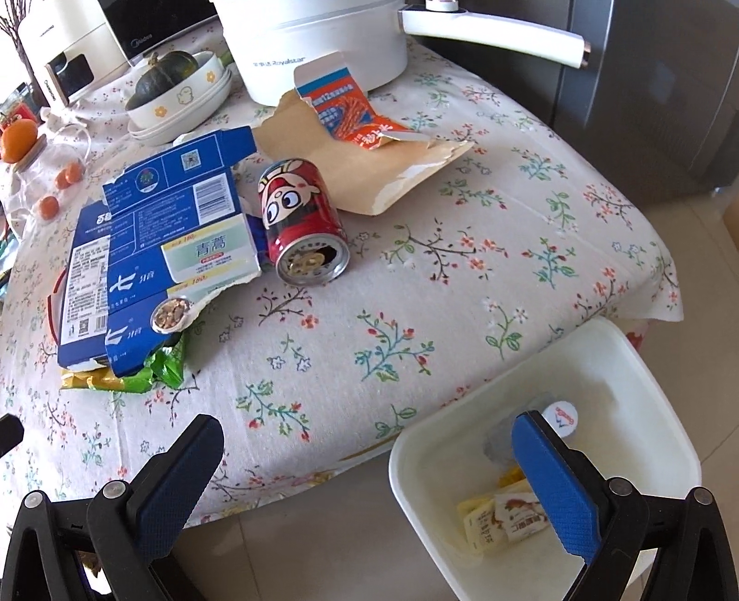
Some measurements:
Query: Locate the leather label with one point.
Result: I don't see a leather label.
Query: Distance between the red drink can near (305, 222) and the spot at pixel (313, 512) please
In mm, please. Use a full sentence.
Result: The estimated distance from the spot at pixel (313, 512) to the red drink can near (305, 222) is 462 mm.
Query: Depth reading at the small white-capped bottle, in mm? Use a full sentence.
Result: Relative to the camera, the small white-capped bottle sits at a depth of 233 mm.
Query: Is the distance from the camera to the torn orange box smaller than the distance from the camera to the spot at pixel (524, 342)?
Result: No
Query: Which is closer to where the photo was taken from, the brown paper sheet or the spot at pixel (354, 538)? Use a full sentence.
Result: Of the brown paper sheet and the spot at pixel (354, 538), nearest the camera position is the brown paper sheet.
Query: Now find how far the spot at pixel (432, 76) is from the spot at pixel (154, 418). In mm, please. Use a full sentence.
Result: Taking depth into account, the spot at pixel (154, 418) and the spot at pixel (432, 76) are 484 mm apart.
